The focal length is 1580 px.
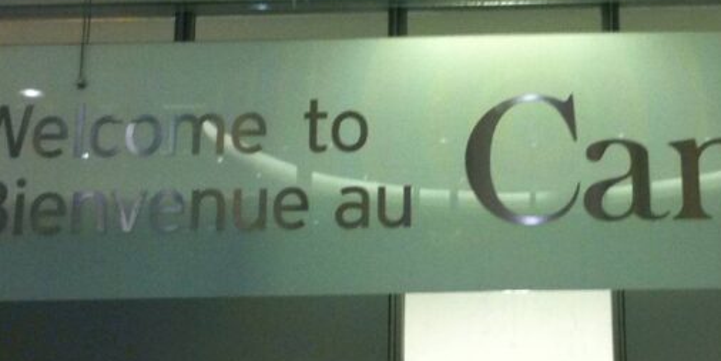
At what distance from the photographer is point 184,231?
18.2 feet

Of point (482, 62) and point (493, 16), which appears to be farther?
point (493, 16)

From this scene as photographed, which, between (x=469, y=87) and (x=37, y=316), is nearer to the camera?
(x=469, y=87)

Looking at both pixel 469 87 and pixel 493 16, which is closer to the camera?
pixel 469 87

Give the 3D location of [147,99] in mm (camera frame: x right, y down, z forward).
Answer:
(-758, -291, 5726)

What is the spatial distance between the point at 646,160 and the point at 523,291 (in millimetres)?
736

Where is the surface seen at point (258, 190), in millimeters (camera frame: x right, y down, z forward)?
(-353, 34, 5561)

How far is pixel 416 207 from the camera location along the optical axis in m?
5.48

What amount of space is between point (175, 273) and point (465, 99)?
1176mm

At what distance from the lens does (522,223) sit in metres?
5.43

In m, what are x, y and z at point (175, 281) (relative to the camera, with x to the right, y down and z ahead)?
(-0.63, 0.35, 5.51)

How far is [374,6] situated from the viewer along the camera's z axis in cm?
678

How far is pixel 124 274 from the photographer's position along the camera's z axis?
18.2 feet

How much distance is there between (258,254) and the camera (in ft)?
18.0

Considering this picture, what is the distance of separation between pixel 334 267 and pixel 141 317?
56.1 inches

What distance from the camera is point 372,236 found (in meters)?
5.47

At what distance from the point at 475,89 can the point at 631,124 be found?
1.88ft

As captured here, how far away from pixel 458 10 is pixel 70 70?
1.79 meters

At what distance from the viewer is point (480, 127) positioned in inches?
219

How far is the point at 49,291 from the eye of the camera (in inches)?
217

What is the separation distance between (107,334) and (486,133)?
1.97 m
